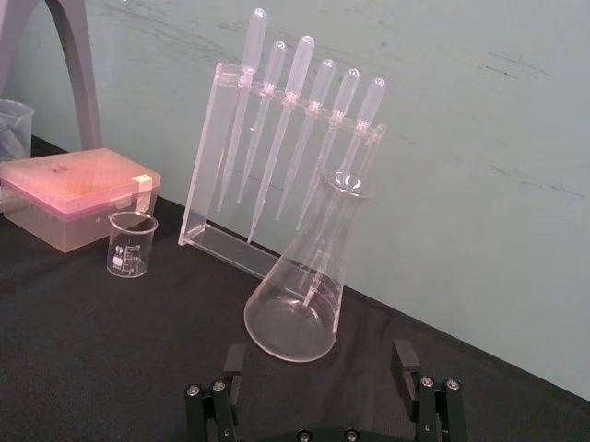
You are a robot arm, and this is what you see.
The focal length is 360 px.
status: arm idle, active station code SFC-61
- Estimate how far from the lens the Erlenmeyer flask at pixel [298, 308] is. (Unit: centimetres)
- 29.8 centimeters.
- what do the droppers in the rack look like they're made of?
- clear soft plastic
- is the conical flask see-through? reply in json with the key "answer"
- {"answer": "yes"}
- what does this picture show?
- a robot gripper is facing some lab gear on a black cloth, including a conical flask, a small beaker, a clear rack of plastic droppers and a box with a pink lid.
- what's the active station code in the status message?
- the active station code is SFC-61.
